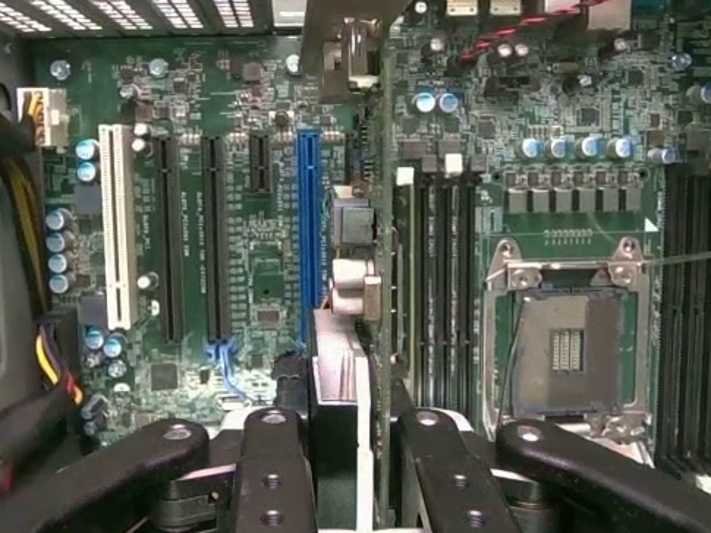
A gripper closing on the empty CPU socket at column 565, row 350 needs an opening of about 7.6 centimetres.
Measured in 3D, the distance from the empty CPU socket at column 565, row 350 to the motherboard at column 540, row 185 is 7.6 centimetres.
